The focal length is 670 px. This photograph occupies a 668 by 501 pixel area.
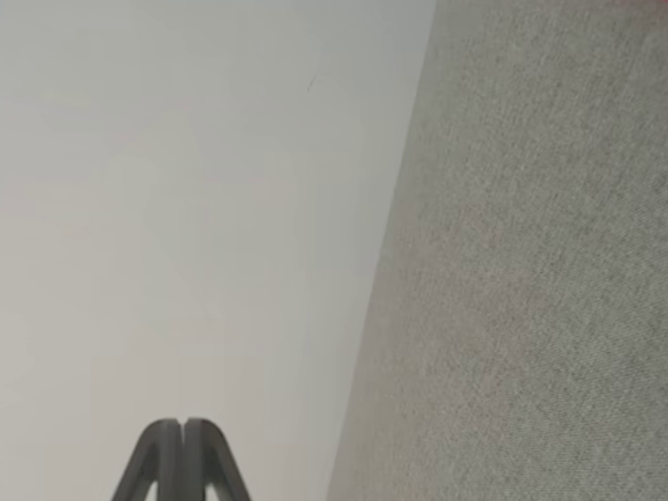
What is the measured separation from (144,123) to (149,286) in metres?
0.14

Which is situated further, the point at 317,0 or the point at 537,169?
the point at 317,0

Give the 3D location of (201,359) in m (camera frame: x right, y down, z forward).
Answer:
(-0.118, 0.098, 0.591)

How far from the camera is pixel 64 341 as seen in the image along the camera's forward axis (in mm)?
560

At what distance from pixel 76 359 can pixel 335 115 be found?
30.7 centimetres

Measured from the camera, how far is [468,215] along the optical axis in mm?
291

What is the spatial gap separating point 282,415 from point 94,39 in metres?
0.37

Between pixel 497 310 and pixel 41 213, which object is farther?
pixel 41 213

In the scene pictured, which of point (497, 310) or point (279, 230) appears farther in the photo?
point (279, 230)

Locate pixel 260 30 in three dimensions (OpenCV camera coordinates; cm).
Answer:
(-5.8, -16.8, 53.3)

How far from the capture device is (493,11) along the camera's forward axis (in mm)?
287

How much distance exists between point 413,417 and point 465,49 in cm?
16.8

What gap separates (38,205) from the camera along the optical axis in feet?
1.70

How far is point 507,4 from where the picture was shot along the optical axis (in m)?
0.28

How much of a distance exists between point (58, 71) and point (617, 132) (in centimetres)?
41.8

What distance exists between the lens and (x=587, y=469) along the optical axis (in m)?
0.21

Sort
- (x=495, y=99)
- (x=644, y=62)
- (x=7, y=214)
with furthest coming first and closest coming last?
1. (x=7, y=214)
2. (x=495, y=99)
3. (x=644, y=62)

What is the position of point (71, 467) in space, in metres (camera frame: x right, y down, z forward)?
(-0.252, 0.212, 0.599)

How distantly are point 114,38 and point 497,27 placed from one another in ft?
1.06

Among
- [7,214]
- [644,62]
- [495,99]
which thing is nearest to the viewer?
[644,62]

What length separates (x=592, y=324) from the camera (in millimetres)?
210

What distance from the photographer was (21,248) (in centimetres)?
52.4

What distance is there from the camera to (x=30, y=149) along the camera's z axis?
504 mm
